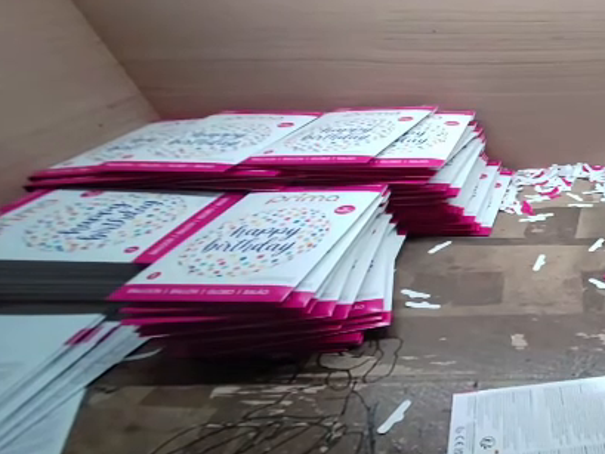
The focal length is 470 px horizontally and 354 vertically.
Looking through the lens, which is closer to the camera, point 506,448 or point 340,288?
point 506,448

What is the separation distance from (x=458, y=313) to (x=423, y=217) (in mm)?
161

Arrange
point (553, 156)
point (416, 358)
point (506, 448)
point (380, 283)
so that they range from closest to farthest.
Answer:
1. point (506, 448)
2. point (416, 358)
3. point (380, 283)
4. point (553, 156)

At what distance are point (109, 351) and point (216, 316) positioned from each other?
132 mm

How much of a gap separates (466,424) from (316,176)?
0.34 m

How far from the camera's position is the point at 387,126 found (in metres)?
0.57

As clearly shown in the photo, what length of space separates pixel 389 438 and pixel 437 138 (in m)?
0.39

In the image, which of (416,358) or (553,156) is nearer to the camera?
(416,358)

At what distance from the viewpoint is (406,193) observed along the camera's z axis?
1.692ft

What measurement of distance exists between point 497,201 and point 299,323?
30.8cm

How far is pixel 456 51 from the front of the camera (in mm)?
568

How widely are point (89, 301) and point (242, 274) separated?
0.11 meters

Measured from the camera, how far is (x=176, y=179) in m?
0.60

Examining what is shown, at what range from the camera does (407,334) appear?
419mm

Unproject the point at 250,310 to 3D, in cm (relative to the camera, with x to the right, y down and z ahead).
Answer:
(-3.5, 8.1, 41.5)

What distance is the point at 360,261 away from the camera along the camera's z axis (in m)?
0.46

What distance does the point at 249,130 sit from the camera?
64.9cm

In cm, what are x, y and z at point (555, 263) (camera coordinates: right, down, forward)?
(22.3, 4.8, 43.1)

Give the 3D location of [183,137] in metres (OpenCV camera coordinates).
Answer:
(-0.112, -0.127, 0.667)

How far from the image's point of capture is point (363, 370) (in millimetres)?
399

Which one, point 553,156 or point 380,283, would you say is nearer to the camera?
point 380,283

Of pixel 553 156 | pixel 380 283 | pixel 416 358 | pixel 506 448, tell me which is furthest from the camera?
pixel 553 156

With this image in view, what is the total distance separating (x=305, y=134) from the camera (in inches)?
23.79
